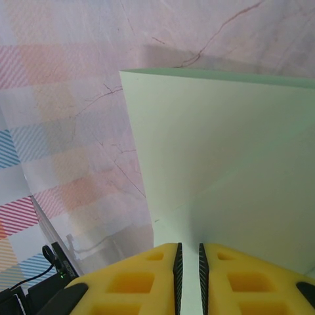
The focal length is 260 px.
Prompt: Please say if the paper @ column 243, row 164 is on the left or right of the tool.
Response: Right.

